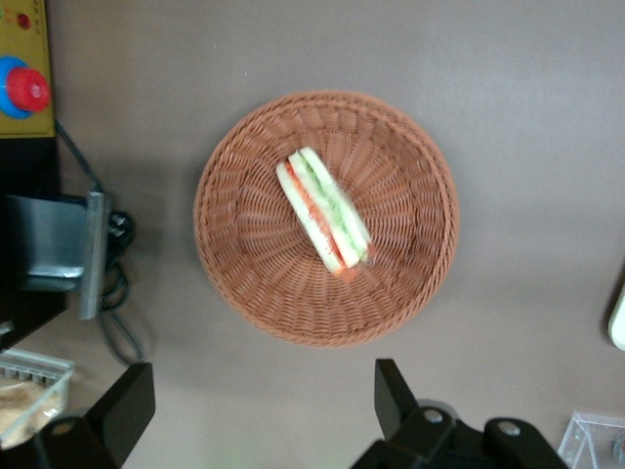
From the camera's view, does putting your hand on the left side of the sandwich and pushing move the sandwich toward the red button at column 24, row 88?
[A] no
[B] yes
A
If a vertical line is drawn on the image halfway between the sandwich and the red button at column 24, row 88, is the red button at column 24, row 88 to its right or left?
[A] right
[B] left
B
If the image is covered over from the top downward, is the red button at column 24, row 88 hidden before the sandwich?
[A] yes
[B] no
A
